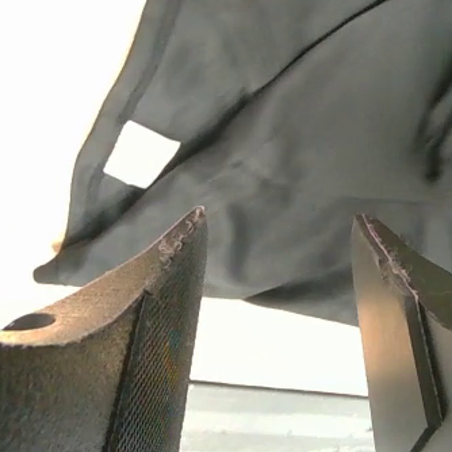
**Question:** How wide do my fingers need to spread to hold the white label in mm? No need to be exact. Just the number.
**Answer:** 24

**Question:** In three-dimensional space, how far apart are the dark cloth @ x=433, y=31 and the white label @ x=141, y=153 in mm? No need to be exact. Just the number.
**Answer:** 142

